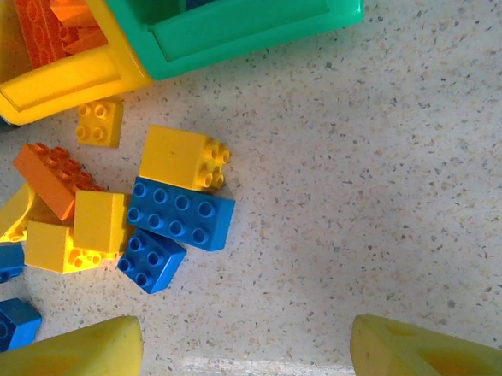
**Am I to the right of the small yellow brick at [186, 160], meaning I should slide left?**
Yes

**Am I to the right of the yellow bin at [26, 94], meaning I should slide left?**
Yes

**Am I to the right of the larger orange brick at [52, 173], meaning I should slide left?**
Yes

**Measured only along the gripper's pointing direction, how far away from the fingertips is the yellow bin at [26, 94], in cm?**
16.2cm

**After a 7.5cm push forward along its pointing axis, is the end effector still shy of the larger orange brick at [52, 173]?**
Yes

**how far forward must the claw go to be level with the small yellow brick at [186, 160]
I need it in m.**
0.112m

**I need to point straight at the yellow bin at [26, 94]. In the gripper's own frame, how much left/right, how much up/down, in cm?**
Left: 14.5cm, up: 4.3cm

